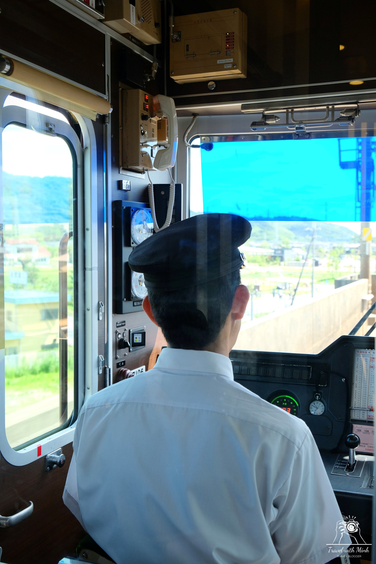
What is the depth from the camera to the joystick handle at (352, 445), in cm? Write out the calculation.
Edges: (354, 433), (346, 471)
Physical size across the view ≈ 9.8 cm
Size in the image = √((354 - 346)² + (471 - 433)²) = 39 px
Focal length ≈ 610 px
Distance from the camera = focal length · physical size / size in the image = 610 · 9.8 / 39 = 153.3 cm
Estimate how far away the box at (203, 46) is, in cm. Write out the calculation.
Edges: (169, 46), (246, 46)
Physical size across the view ≈ 23.3 cm
Size in the image = 246 - 169 = 77 px
Distance from the camera = focal length · physical size / size in the image = 610 · 23.3 / 77 = 184.6 cm
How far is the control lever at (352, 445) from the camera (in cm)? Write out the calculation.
Edges: (352, 433), (352, 471)
Physical size across the view ≈ 9.6 cm
Size in the image = 471 - 433 = 38 px
Distance from the camera = focal length · physical size / size in the image = 610 · 9.6 / 38 = 154.1 cm
